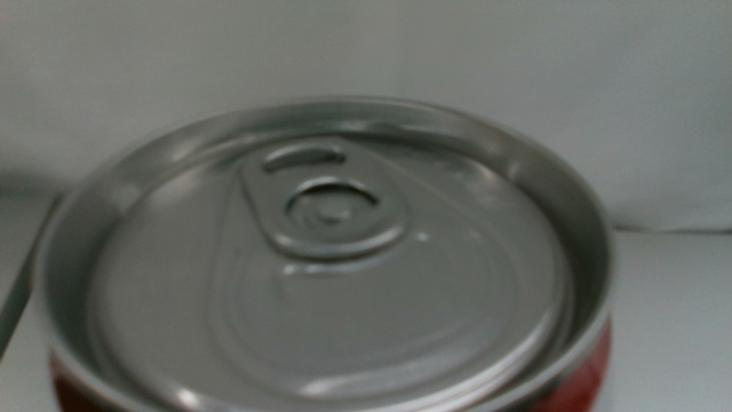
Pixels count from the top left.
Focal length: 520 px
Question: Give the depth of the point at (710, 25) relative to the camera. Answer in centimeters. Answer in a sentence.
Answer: The camera is separated from the point at (710, 25) by 27.1 centimeters.

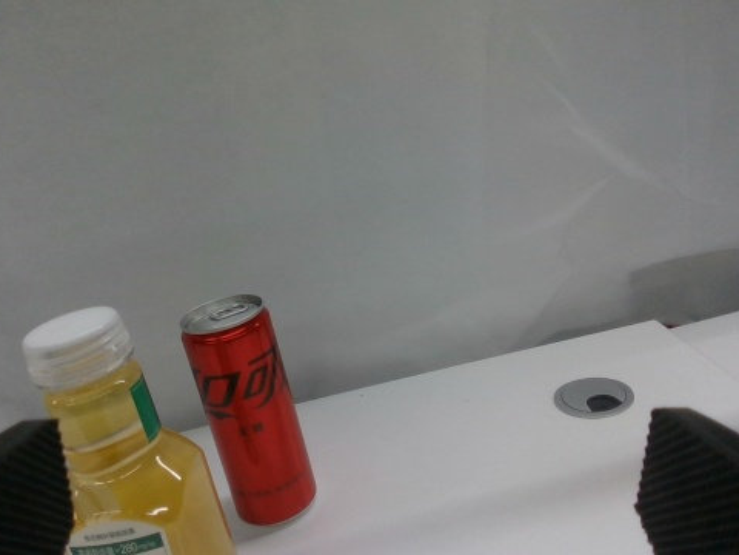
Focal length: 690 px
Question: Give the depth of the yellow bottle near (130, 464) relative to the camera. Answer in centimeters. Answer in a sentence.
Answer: The camera is separated from the yellow bottle near (130, 464) by 28.4 centimeters.

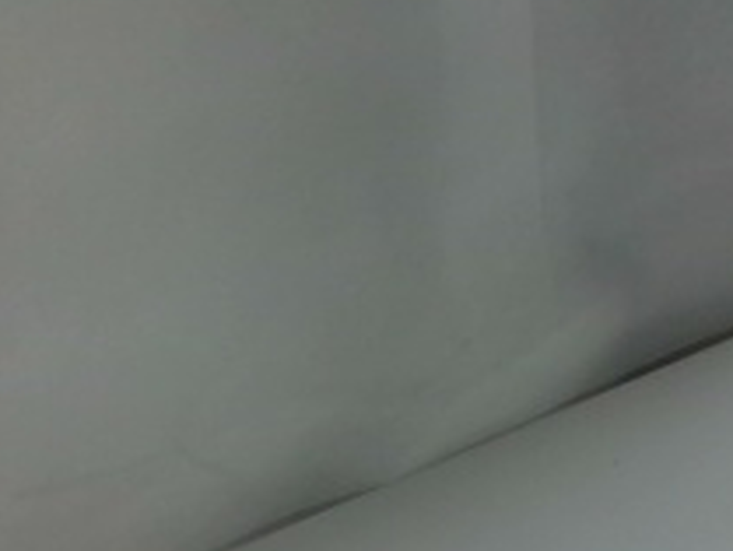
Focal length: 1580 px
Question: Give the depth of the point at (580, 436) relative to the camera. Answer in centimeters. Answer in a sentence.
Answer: The camera is separated from the point at (580, 436) by 58.3 centimeters.

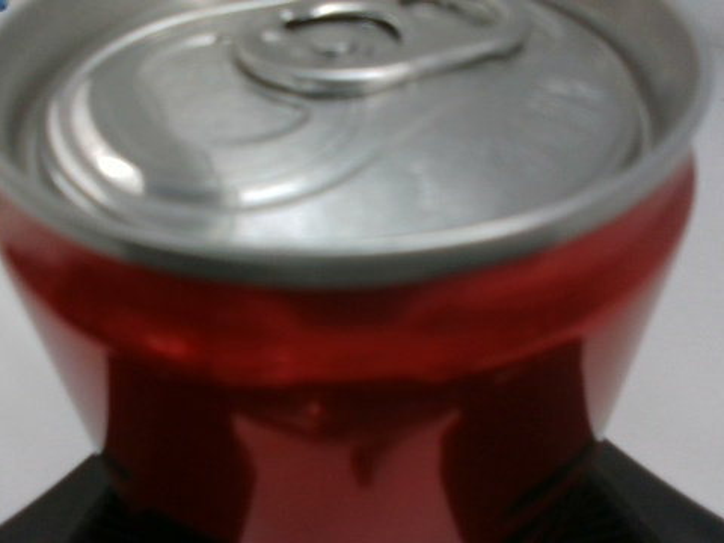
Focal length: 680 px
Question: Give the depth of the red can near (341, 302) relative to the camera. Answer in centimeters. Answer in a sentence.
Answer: The camera is separated from the red can near (341, 302) by 22.9 centimeters.

